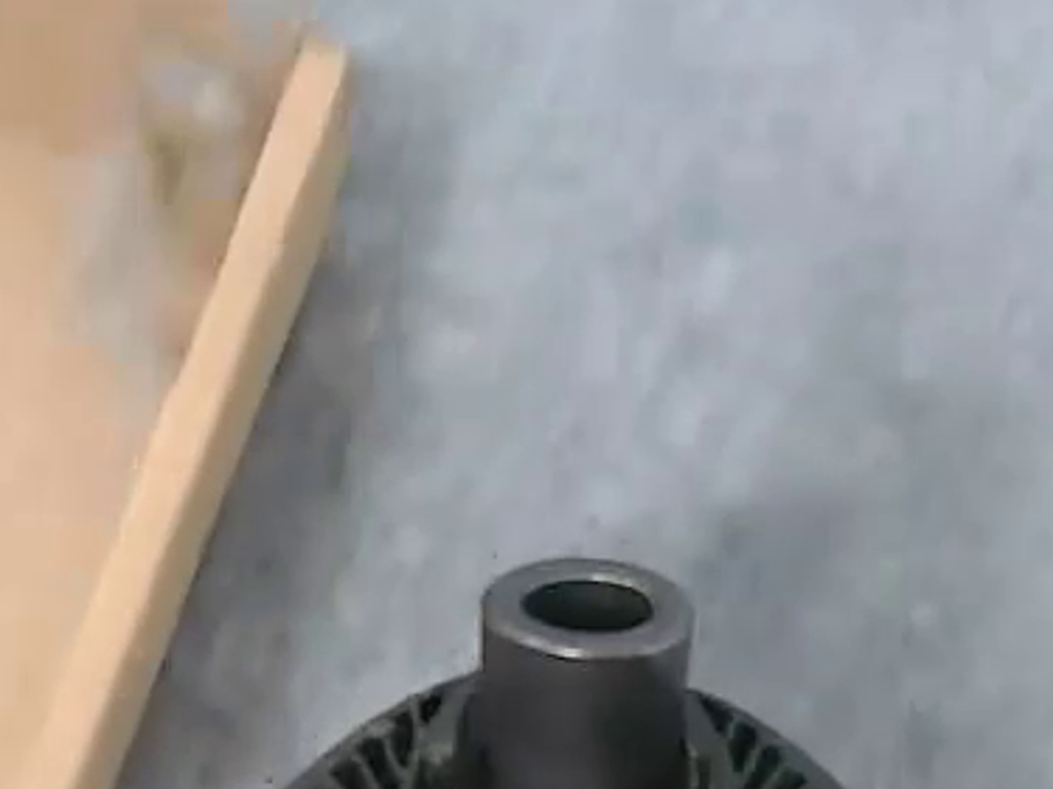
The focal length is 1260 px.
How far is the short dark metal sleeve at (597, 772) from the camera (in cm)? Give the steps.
Actual size ≈ 1.8 cm
Endpoints: (481, 765), (680, 777)
Size in the image = √((680 − 481)² + (777 − 765)²) = 199 px
Distance = focal length × actual size ÷ size in the image = 1260 × 1.8 ÷ 199 = 11.4 cm
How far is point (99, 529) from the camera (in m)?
0.178
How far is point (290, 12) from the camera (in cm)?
21.6
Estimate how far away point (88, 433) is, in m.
0.182
